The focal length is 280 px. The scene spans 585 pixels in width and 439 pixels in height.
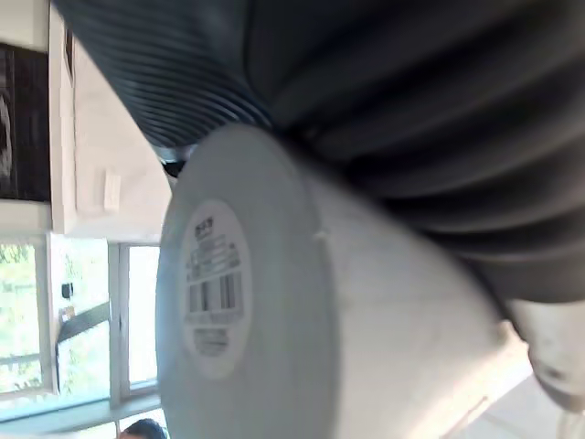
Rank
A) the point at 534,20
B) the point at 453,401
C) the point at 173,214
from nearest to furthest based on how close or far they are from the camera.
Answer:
the point at 534,20
the point at 453,401
the point at 173,214

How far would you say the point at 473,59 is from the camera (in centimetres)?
4.5

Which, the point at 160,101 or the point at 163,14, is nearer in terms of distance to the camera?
the point at 163,14

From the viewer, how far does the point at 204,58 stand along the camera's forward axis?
6.1 centimetres

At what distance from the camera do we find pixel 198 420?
77 millimetres

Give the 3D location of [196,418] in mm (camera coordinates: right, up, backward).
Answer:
(-29, -53, -77)

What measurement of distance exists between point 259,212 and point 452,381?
0.188 ft

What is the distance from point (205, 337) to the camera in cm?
7.5

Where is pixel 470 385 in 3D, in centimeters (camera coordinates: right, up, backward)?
(4.0, -3.7, -6.6)

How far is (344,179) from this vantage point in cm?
6.1

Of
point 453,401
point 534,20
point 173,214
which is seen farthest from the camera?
point 173,214

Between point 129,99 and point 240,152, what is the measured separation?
4.4 centimetres

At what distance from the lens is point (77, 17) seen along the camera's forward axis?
61mm

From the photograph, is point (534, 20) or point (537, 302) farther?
point (537, 302)

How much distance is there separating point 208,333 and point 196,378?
0.01 metres

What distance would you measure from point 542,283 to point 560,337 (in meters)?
0.02

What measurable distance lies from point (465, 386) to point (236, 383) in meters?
0.05

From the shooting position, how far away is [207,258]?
0.249 feet

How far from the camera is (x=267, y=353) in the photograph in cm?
5.9

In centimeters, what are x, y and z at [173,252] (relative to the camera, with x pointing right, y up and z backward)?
(-4.1, -0.8, -8.9)

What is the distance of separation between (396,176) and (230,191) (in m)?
0.04

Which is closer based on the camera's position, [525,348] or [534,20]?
[534,20]

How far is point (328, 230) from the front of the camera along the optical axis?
5.1 cm
